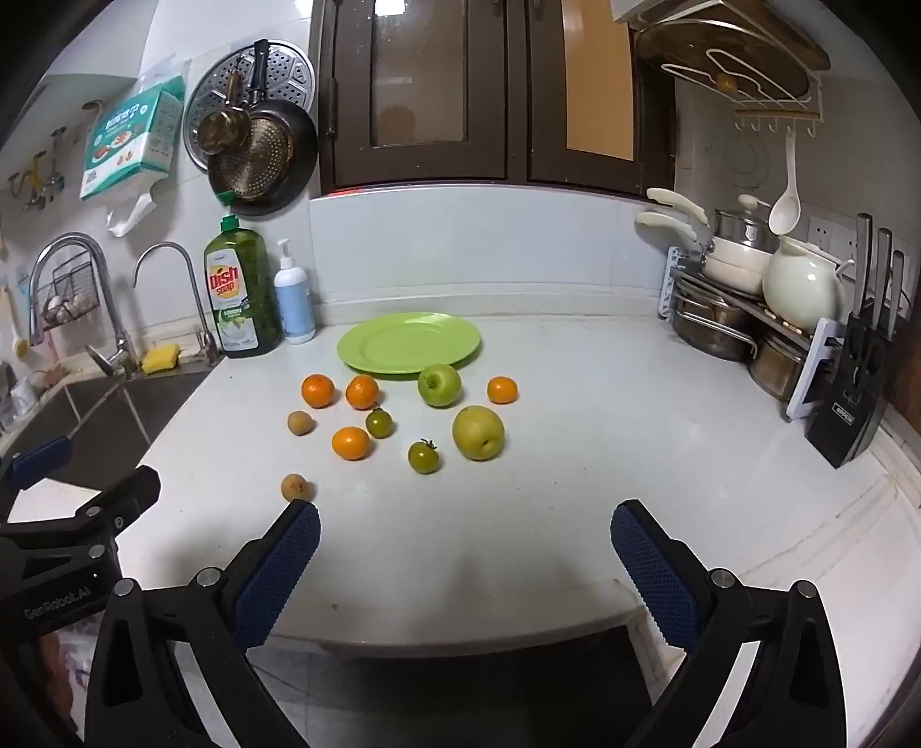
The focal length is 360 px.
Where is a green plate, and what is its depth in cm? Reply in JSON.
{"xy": [395, 344], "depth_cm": 55.1}
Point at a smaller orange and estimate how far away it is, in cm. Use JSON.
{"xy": [350, 442], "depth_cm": 32.5}
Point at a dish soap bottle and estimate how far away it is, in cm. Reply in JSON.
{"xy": [238, 279], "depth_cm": 46.8}
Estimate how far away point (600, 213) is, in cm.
58.8
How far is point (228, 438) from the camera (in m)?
0.360
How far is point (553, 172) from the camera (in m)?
0.596
